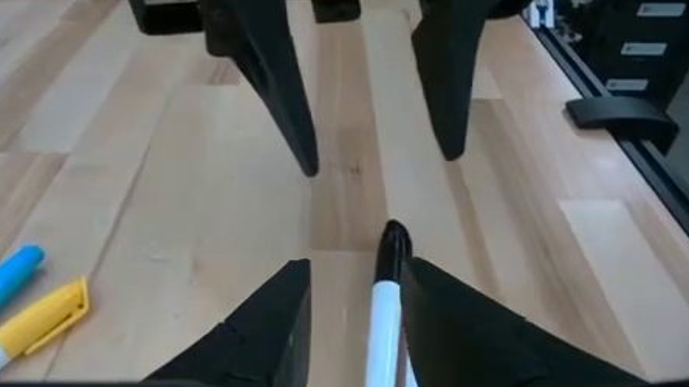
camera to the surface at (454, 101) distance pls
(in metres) ~0.202 m
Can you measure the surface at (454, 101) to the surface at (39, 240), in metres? ~0.196 m
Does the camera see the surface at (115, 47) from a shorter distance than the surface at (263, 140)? No
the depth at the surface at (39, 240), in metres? ~0.224 m
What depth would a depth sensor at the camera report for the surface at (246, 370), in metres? ~0.060 m
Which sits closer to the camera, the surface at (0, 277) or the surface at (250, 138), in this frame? The surface at (0, 277)
